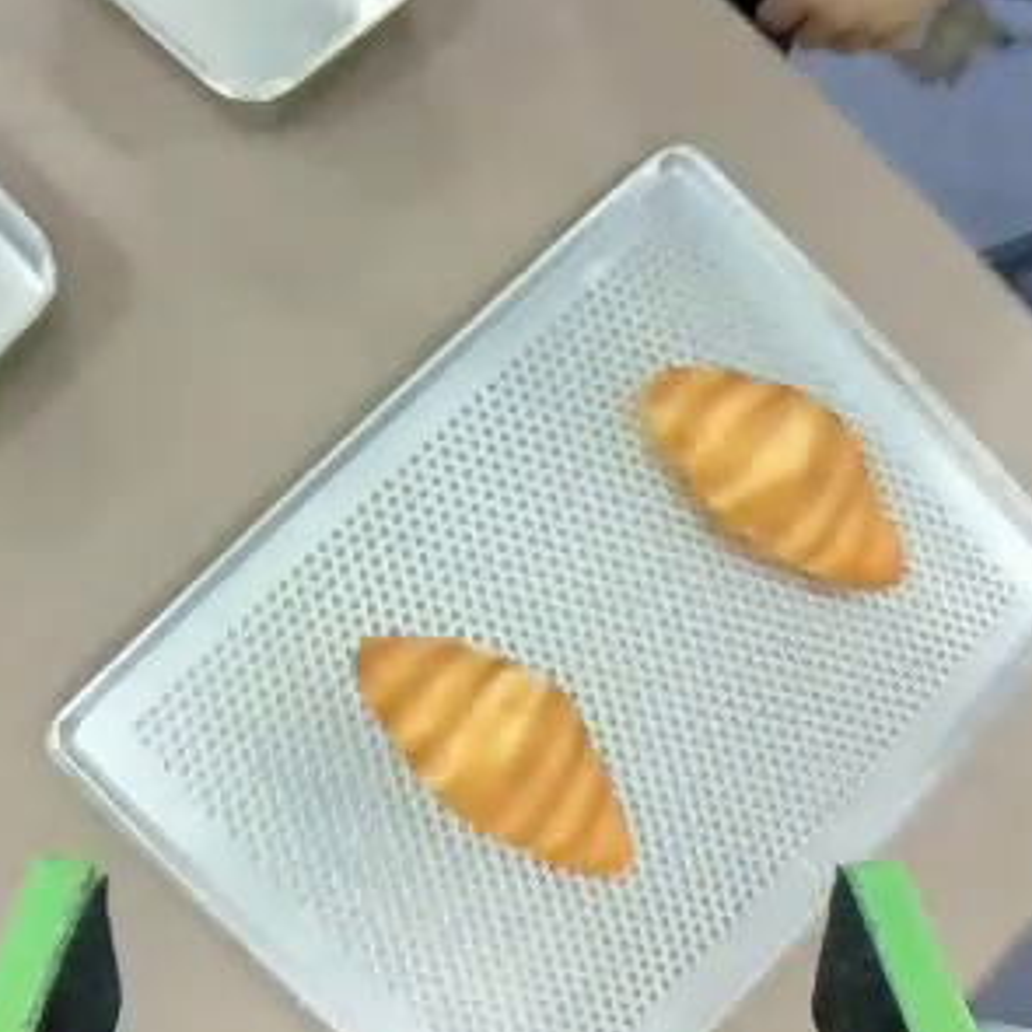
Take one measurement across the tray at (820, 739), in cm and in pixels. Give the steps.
Physical size: about 41.0 cm
Edges: (280, 978), (899, 360)
Size in the image = sqrt((899 - 280)^2 + (978 - 360)^2) = 875 px
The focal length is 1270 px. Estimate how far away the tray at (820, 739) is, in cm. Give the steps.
Distance = focal length * physical size / size in the image = 1270 * 41.0 / 875 = 59.5 cm
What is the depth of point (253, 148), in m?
0.574
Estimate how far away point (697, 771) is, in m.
0.563
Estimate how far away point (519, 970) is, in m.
0.543
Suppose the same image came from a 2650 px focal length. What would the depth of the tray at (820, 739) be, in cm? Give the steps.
Distance = focal length * physical size / size in the image = 2650 * 41.0 / 875 = 124.2 cm
